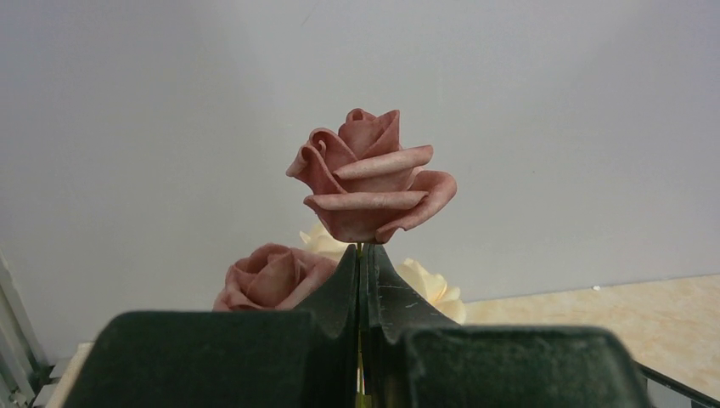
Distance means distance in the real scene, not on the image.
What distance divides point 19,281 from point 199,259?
156 mm

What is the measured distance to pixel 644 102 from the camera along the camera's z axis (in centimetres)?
41.6

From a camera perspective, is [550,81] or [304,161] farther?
[550,81]

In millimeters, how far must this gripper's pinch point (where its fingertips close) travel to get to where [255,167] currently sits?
226

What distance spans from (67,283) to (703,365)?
2.287 ft

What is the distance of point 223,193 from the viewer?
347mm

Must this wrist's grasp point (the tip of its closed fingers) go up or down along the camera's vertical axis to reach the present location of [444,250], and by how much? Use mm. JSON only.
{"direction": "down", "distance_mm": 36}

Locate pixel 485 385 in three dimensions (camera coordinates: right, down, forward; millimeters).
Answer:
(10, 15, 30)

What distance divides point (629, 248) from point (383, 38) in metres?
0.469

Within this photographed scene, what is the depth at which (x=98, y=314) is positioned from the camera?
37.0cm

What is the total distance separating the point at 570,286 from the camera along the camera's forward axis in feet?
1.736

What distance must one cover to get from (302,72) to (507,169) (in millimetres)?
247

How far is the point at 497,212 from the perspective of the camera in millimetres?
438

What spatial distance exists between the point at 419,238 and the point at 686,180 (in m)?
0.382

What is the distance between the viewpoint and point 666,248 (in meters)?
0.546

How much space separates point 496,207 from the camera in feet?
1.423

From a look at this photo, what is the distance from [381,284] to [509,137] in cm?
34.4

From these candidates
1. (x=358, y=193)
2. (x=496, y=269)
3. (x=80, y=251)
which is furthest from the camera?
(x=496, y=269)

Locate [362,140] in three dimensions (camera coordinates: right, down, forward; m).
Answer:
(-0.001, -0.020, 0.115)

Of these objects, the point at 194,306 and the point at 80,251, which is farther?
the point at 194,306

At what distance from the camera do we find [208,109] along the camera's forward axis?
1.018ft

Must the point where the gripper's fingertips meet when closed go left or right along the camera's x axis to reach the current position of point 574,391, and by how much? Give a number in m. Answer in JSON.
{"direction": "right", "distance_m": 0.017}

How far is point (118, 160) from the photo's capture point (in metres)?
0.311

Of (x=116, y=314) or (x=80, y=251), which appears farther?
(x=116, y=314)

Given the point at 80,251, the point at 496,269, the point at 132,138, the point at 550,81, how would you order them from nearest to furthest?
the point at 132,138
the point at 80,251
the point at 550,81
the point at 496,269

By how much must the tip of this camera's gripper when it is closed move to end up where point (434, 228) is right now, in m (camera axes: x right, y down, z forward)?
(0.079, 0.009, 0.276)

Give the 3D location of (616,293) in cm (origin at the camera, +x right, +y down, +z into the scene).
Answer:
(37.0, 13.2, 53.5)
